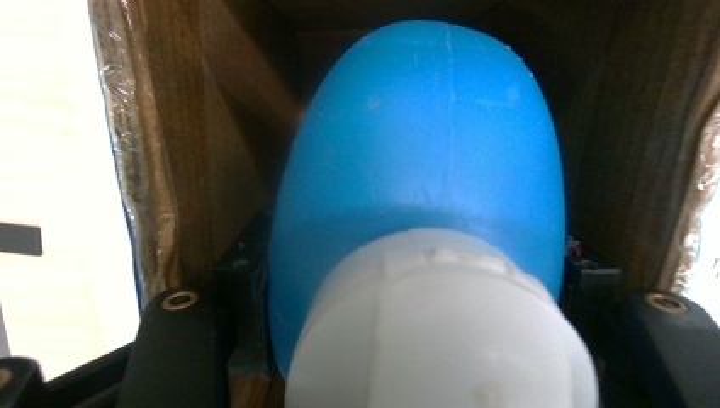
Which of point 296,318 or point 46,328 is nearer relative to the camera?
point 296,318

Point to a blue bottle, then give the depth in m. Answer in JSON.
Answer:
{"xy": [425, 160], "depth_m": 0.066}

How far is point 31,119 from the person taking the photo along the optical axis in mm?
223

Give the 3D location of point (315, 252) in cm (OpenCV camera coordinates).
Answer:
(-0.8, 0.9, 7.0)

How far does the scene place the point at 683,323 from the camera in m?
0.061

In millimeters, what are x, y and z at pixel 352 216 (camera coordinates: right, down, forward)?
(-1, 2, 68)

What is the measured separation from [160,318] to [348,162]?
0.043m

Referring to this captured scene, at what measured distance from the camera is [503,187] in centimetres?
6.9

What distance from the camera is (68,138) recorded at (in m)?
0.226

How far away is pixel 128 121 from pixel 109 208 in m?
0.209

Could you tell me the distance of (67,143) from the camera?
0.745 ft

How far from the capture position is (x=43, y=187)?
234 millimetres

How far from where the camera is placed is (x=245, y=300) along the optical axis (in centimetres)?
7.3

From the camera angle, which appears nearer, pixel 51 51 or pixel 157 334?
pixel 157 334

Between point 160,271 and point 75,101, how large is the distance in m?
0.210

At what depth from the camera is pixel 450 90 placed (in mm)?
69

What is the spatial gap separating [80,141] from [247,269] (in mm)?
222

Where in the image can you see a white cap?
[437, 327]
